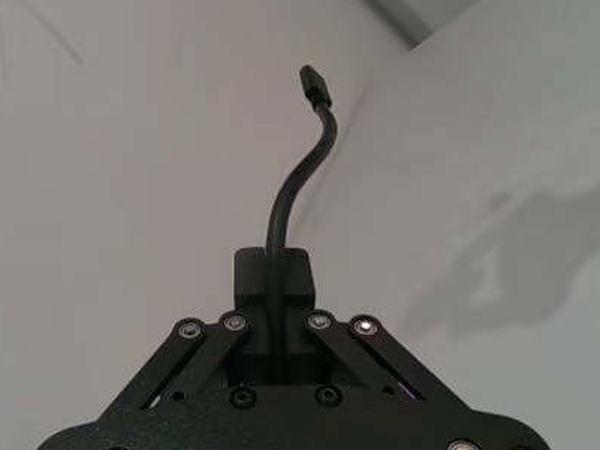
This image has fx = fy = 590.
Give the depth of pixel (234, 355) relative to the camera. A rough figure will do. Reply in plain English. Pixel (234, 355) sits about 6 in away.
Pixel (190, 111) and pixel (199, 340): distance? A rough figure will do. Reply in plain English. Around 21 in, point to point.
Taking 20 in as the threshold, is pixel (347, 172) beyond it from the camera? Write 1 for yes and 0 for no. 1
